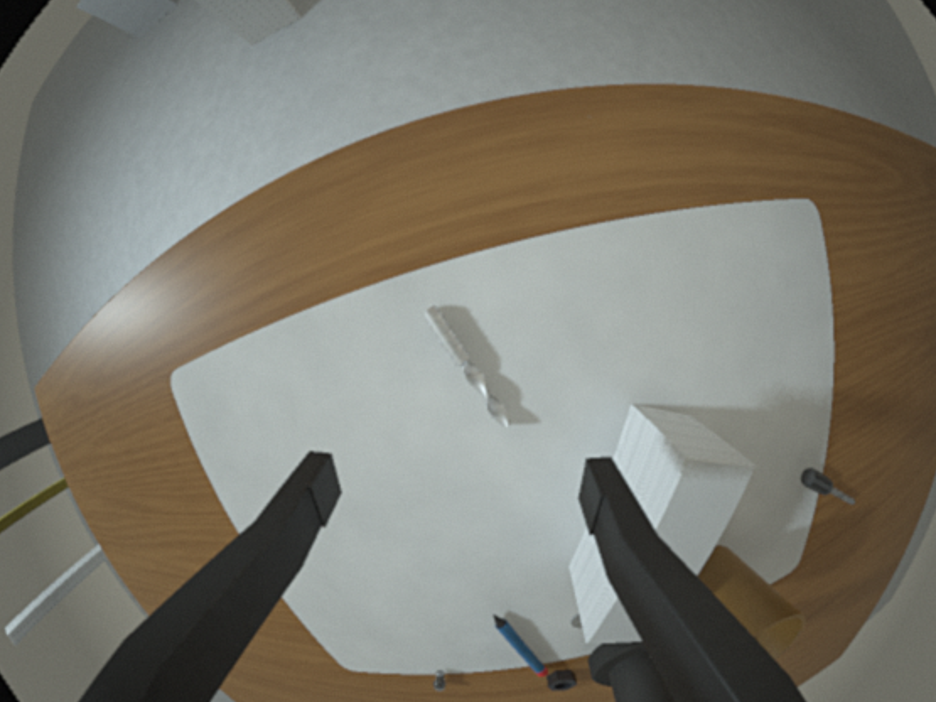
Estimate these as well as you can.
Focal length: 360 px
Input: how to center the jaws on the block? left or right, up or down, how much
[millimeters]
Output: right by 85 mm / down by 33 mm
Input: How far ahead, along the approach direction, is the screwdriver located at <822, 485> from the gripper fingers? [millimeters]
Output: approx. 61 mm
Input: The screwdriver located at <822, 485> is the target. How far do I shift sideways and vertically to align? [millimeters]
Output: right by 276 mm / down by 91 mm
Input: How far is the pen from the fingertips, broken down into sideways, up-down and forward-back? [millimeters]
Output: right by 36 mm / down by 229 mm / forward by 54 mm
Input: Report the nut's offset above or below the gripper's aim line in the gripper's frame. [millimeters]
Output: down by 298 mm
